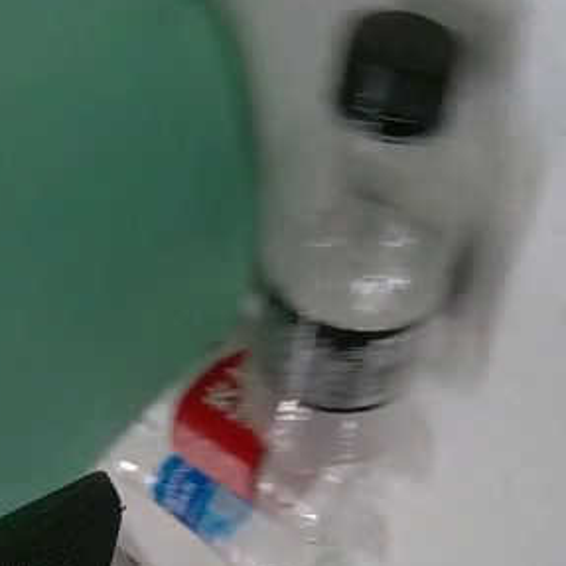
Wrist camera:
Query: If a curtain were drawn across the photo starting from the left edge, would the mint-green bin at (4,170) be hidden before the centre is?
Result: yes
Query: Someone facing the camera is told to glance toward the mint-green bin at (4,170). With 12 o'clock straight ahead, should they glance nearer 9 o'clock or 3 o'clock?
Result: 3 o'clock
